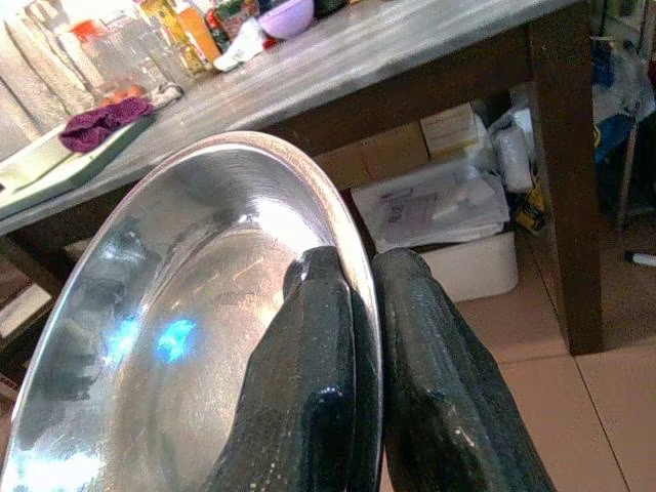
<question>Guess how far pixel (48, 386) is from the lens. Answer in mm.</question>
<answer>166 millimeters</answer>
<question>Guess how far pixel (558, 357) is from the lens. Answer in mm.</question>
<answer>864 millimeters</answer>
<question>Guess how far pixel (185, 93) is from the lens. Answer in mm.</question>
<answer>970 millimeters</answer>
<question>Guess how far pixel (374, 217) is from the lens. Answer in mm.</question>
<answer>1041 millimeters</answer>
